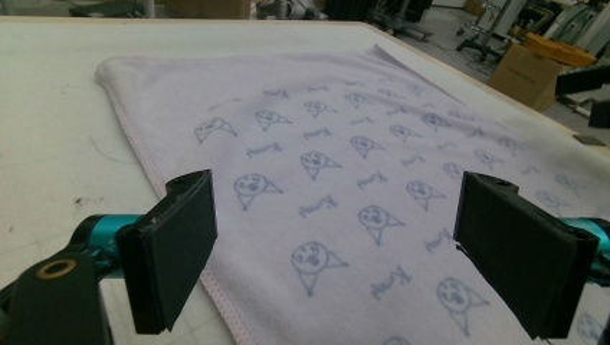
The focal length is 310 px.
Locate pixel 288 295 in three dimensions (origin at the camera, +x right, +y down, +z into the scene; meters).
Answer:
(-0.008, 0.058, 0.147)

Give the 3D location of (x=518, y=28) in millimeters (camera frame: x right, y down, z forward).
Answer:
(2578, -1749, 3742)

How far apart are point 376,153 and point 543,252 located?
192mm

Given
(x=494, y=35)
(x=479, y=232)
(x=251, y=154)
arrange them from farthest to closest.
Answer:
1. (x=494, y=35)
2. (x=251, y=154)
3. (x=479, y=232)

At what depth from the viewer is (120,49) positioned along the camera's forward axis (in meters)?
0.289

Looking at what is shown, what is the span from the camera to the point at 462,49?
11.032 ft

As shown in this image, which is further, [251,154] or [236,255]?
[251,154]

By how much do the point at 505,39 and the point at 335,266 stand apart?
15.097 ft

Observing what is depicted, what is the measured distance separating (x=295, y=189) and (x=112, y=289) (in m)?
0.110

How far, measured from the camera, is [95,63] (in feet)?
0.856

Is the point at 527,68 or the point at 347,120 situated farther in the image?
the point at 527,68

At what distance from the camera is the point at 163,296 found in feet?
0.216

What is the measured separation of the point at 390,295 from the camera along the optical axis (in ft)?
0.523

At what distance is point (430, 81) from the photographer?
0.415 metres

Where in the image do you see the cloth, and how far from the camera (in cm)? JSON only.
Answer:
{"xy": [346, 144], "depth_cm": 25.5}

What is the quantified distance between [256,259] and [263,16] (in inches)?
96.55

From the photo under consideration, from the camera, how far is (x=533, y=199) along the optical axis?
259 mm

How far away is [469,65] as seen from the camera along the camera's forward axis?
9.722 ft
